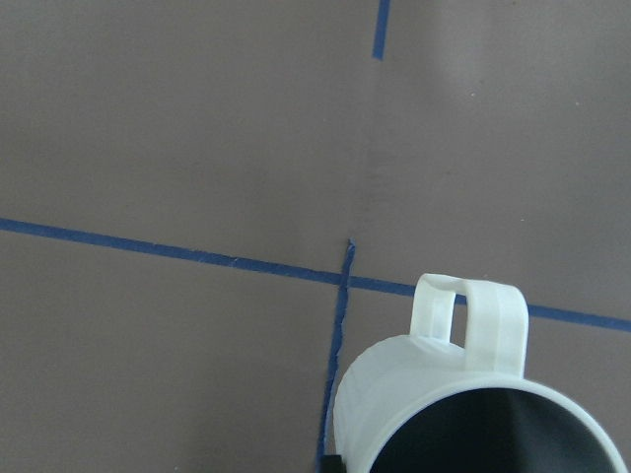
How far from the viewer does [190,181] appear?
0.402m

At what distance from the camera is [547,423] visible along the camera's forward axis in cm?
16.1

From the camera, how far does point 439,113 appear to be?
414 mm

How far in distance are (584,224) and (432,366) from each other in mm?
331

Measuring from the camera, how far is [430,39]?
16.58 inches

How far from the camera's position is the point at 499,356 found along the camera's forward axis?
142mm

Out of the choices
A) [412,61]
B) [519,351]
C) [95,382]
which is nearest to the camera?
[519,351]

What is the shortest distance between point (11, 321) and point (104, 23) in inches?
10.84

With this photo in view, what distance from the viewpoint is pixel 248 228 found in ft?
1.308

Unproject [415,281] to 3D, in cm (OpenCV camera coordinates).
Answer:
(8.6, 3.7, 39.7)

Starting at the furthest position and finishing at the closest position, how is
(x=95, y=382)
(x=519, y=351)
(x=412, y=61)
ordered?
(x=412, y=61) > (x=95, y=382) > (x=519, y=351)

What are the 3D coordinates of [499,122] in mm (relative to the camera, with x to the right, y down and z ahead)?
(166, -105, 414)

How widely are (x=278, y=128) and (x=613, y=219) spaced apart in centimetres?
30.9

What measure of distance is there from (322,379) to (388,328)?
7.1 centimetres

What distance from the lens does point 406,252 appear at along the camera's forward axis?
400 mm

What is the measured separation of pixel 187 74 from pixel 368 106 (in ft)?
0.540

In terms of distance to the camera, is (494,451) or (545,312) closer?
(494,451)

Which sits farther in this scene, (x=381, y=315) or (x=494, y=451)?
(x=381, y=315)

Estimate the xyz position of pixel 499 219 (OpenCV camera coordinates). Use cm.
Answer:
(16.2, -1.8, 40.5)

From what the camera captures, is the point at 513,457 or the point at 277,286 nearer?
the point at 513,457

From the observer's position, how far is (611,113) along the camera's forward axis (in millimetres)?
417

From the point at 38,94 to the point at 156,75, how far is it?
0.105 metres

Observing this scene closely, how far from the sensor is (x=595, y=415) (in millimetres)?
388
